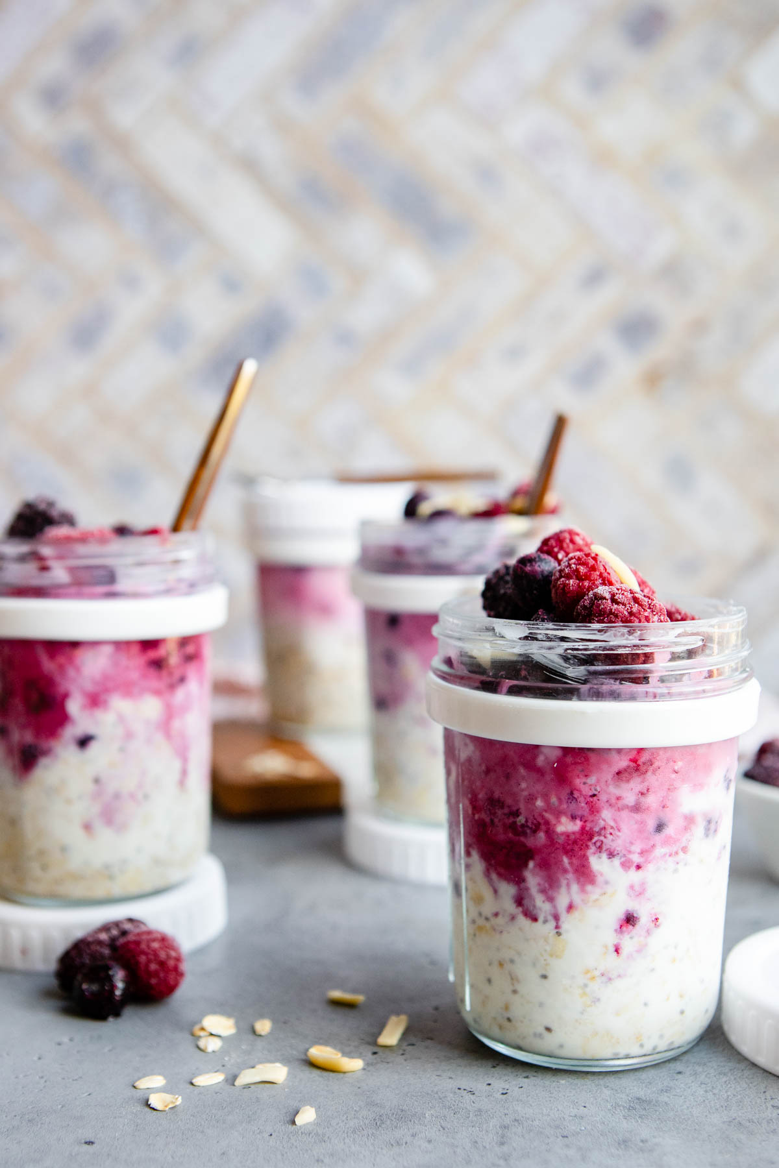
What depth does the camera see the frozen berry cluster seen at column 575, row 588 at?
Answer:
47.6 cm, roughly.
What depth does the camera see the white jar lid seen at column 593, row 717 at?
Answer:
46.1 cm, roughly.
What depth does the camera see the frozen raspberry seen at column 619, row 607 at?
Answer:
46.6 cm, roughly.
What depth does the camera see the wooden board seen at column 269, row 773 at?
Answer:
72.5 cm, roughly.
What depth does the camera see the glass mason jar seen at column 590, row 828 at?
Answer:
46.7 cm, roughly.
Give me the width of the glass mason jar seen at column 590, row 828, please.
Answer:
About 7.5 cm across.
